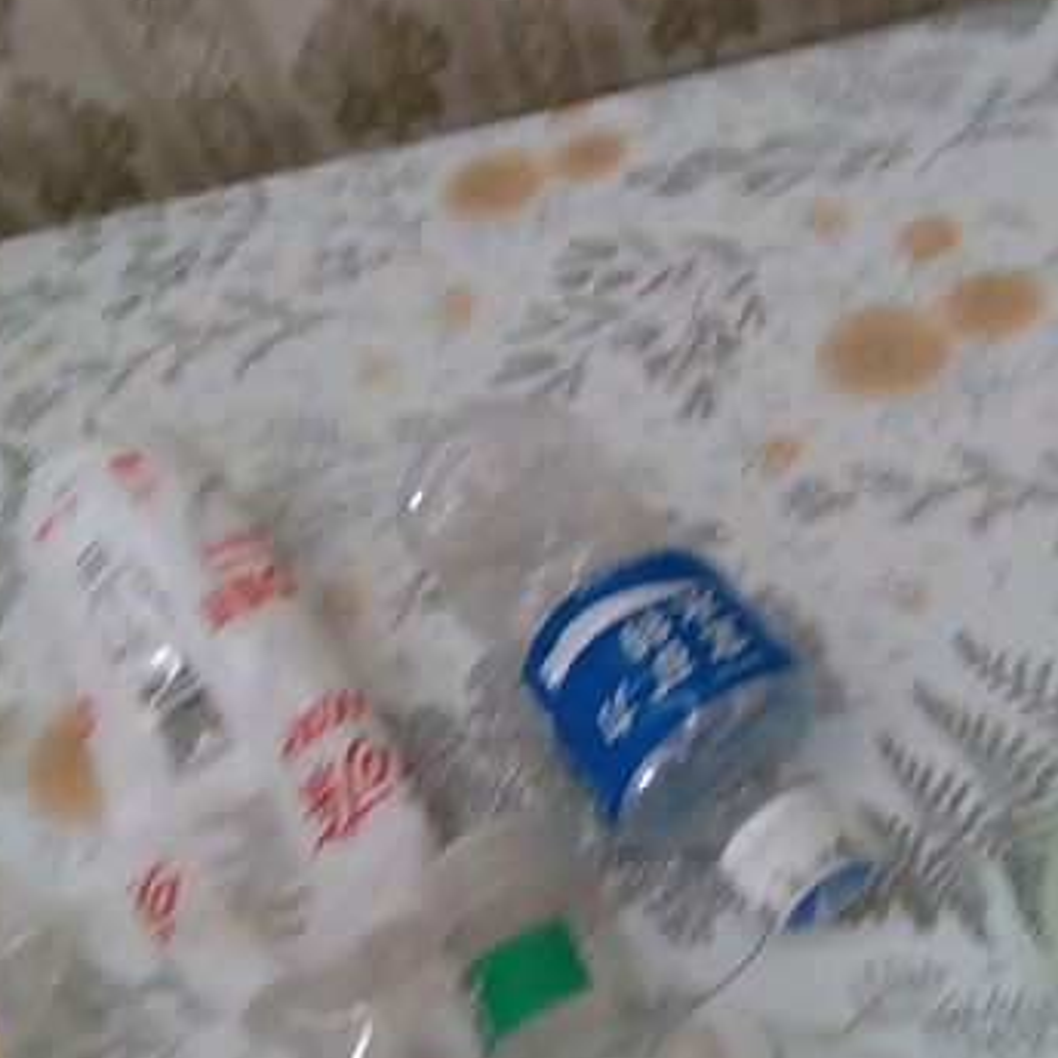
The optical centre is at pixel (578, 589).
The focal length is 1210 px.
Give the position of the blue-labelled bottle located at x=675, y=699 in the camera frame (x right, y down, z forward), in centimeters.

2.2, 2.5, 27.1

